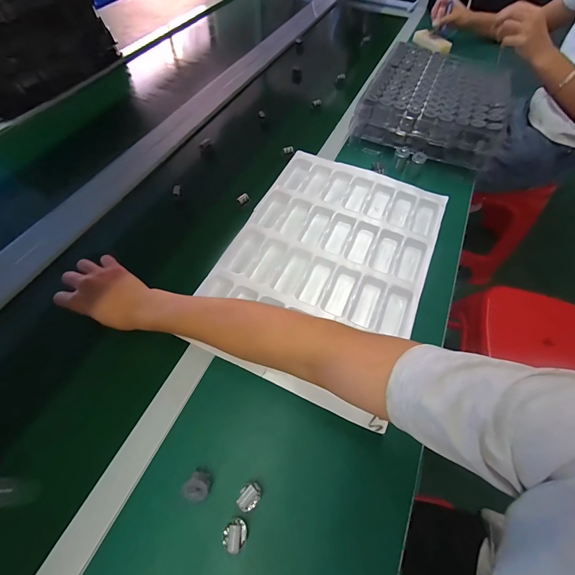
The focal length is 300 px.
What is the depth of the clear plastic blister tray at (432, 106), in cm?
71.5
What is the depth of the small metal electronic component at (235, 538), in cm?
32.7
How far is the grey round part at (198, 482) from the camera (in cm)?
35.0
